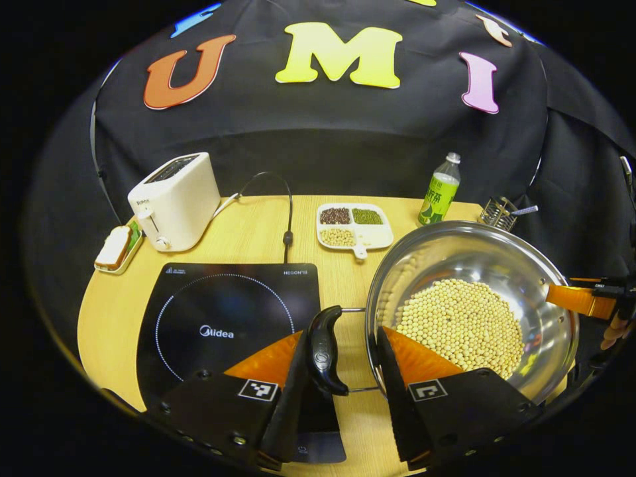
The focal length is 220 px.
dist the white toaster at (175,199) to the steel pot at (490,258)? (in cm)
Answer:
The distance is about 49 centimetres.
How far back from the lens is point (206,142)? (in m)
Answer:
0.50 metres or so.
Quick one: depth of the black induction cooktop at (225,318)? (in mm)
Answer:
It's about 220 millimetres away.
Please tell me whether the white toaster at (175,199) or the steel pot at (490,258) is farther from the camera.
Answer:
The white toaster, it's more distant.
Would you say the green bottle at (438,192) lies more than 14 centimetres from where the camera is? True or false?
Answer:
true
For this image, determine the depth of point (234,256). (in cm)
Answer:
Its depth is about 37 centimetres.
